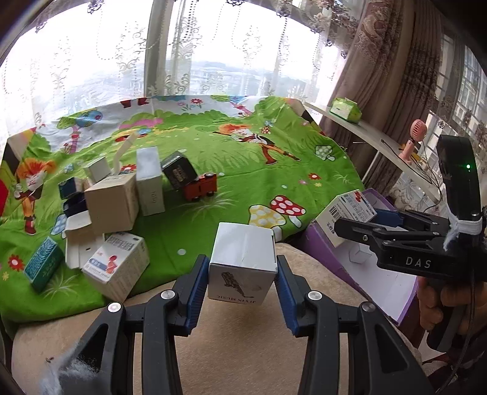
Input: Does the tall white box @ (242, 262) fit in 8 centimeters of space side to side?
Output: Yes.
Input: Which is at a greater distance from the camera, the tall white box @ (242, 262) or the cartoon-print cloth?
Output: cartoon-print cloth
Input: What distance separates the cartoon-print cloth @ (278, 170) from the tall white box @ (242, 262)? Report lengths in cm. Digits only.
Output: 32.3
